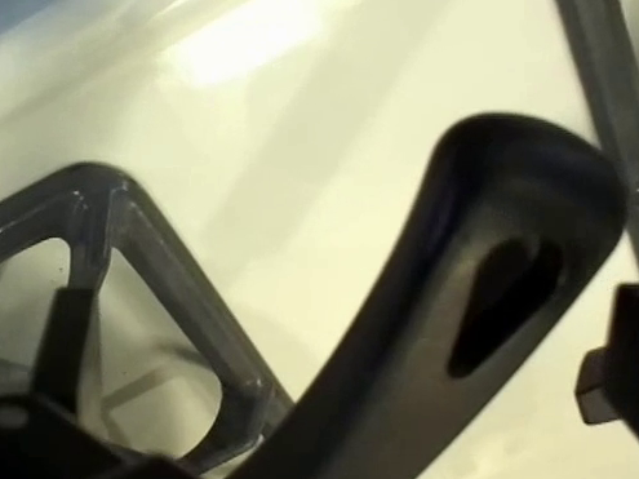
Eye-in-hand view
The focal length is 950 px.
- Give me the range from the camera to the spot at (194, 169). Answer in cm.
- 29.8 cm
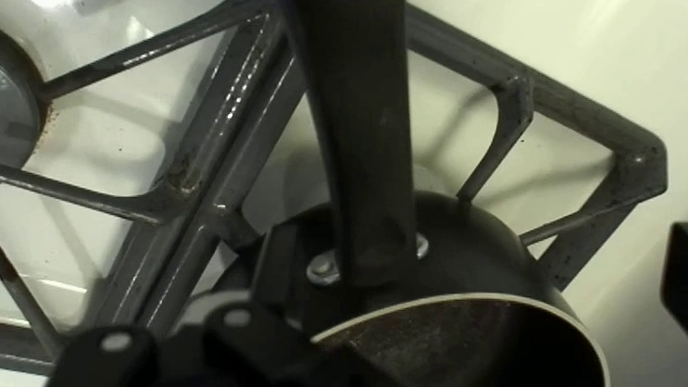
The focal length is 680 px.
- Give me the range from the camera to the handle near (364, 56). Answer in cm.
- 15.5 cm
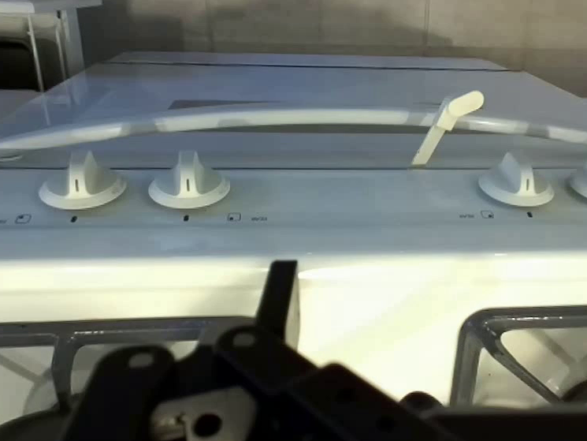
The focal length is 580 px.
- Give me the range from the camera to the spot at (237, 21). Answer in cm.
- 118.2 cm
